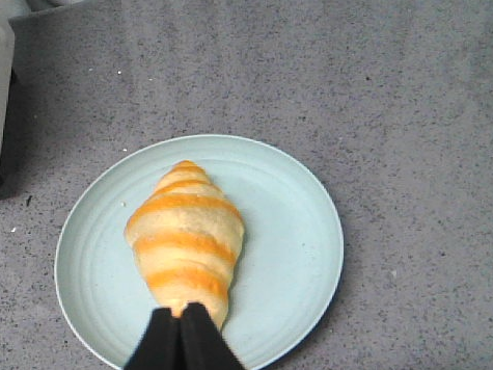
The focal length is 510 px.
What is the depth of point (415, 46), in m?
0.471
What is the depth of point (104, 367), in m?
0.340
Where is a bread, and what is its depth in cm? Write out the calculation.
Pixel: (184, 236)
Opposite edges: (145, 200), (230, 285)
Span in the image = sqrt((230 - 145)^2 + (285 - 200)^2) = 120 px
Actual span ≈ 8.1 cm
Depth = focal length * actual span / span in the image = 510 * 8.1 / 120 = 34.4 cm
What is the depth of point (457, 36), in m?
0.469
